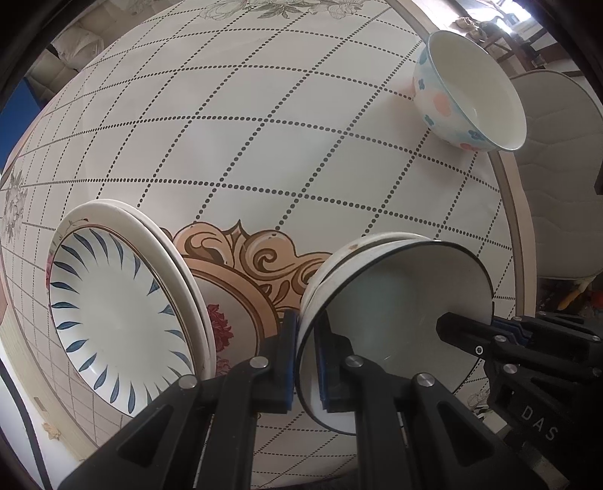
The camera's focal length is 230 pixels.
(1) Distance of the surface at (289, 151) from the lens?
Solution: about 0.16 m
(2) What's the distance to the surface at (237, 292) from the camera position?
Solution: about 0.17 m
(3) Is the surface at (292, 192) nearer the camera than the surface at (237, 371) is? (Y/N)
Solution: N
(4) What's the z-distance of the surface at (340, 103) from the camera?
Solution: about 0.15 m
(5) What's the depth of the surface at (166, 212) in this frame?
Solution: about 0.16 m
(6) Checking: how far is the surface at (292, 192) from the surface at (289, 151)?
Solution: about 0.03 m
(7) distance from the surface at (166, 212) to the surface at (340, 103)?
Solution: about 0.16 m
